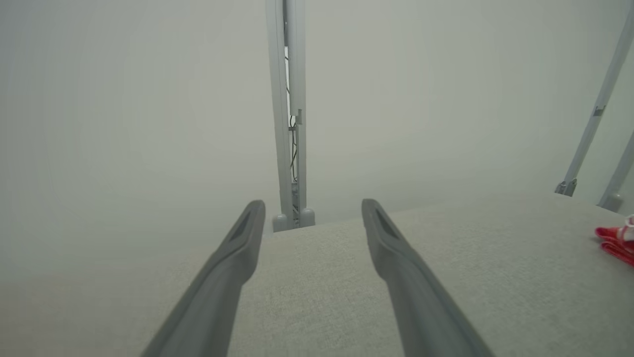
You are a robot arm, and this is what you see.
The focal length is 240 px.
the upright grey post at <283, 114> further than 80 centimetres from cam -> No
Which has more distance from the camera: pixel <536, 239> or pixel <511, 205>? -> pixel <511, 205>
Pixel <45, 153> vs pixel <554, 26>, which is nearer the lens? -> pixel <45, 153>
Give the 3D distance separating the upright grey post at <283, 114> and pixel <429, 208>. Answer in centimetres. Leave out the unit. -> 34.7
Tell me if pixel <429, 208> is nearer to the camera than 30 centimetres. -> No
How far off is pixel <81, 213> from pixel <511, 205> in centimetres? Leave out the unit. -> 84.6
